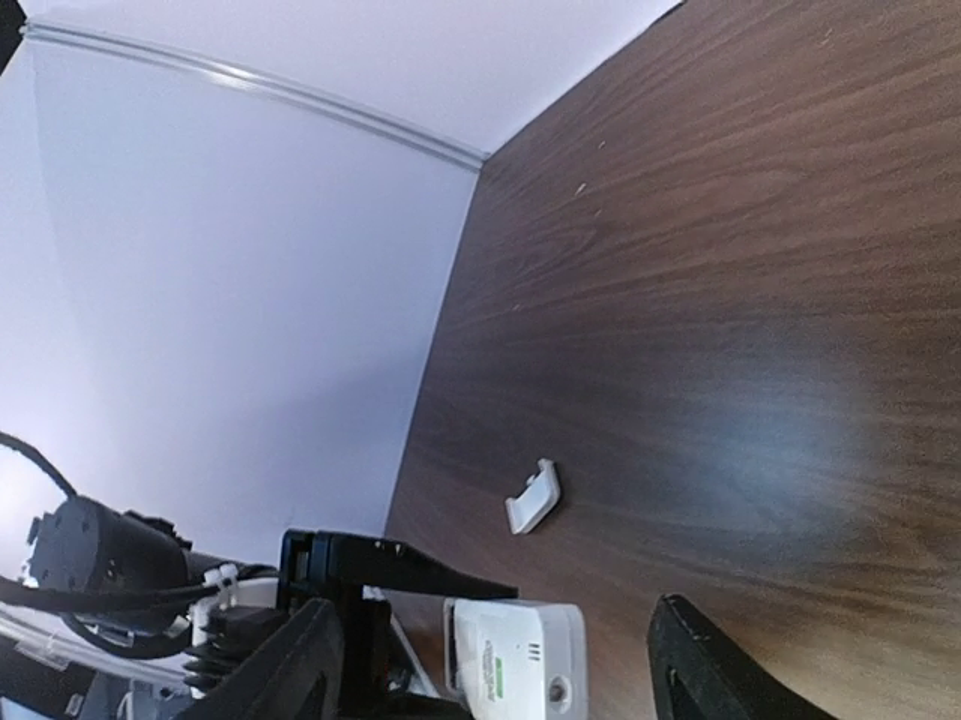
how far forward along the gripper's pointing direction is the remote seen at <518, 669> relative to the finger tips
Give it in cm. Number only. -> 2.7
